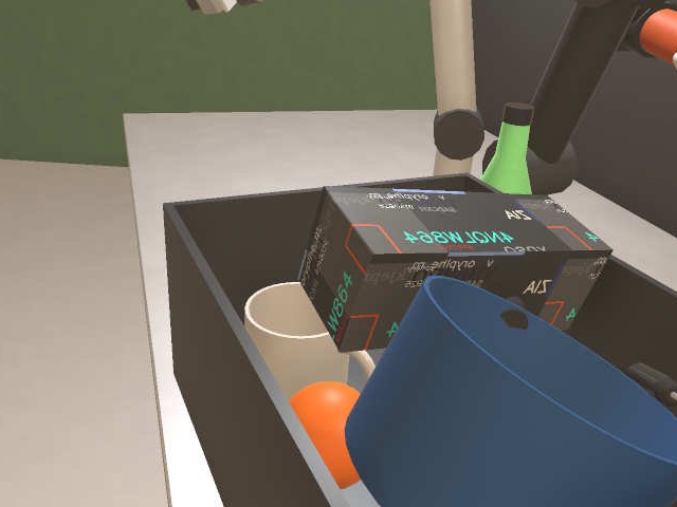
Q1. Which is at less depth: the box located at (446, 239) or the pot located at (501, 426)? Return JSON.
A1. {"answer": "pot"}

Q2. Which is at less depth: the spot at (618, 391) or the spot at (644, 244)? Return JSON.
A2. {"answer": "spot at (618, 391)"}

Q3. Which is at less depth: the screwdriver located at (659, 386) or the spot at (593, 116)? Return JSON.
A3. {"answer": "screwdriver located at (659, 386)"}

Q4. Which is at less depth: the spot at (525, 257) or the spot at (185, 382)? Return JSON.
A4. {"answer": "spot at (525, 257)"}

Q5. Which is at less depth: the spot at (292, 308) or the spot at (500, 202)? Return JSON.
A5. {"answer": "spot at (500, 202)"}

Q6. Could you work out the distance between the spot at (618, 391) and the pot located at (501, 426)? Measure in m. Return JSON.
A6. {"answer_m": 0.161}

